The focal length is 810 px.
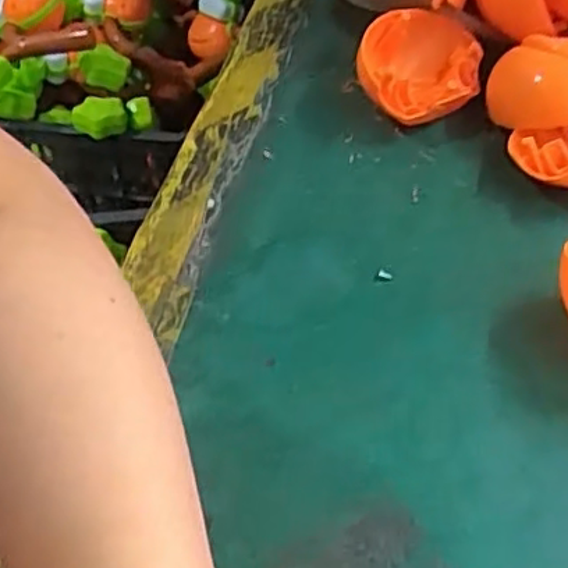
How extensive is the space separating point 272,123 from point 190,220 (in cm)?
10.9

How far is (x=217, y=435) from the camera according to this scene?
0.372 meters

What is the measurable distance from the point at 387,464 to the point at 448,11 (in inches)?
12.66

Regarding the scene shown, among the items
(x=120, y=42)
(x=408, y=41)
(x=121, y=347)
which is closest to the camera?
(x=121, y=347)

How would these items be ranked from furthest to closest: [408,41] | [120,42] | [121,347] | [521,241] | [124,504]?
[120,42], [408,41], [521,241], [121,347], [124,504]

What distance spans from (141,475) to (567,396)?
0.229 m

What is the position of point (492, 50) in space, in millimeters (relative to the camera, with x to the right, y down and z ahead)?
(139, -155, 542)

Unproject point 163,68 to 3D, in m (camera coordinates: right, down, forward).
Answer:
(-0.180, -0.322, 1.211)

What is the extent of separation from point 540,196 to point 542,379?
0.138m

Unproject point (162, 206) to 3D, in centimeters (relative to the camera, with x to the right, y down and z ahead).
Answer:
(-7.3, -4.6, 48.1)

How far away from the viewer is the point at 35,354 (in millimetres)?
223

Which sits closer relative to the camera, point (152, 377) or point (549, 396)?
point (152, 377)

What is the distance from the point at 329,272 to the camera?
1.443 ft

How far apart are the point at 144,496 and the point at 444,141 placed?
0.368 meters

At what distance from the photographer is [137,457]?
0.221m

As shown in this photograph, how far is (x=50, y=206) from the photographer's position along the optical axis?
0.836 feet

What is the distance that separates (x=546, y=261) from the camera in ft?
1.419

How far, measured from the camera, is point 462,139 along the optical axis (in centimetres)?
52.1

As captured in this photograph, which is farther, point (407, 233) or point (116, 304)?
point (407, 233)

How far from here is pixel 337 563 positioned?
326 millimetres

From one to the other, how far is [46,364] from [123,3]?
1.118 metres

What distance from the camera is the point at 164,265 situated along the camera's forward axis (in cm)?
44.4

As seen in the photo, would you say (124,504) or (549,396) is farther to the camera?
(549,396)
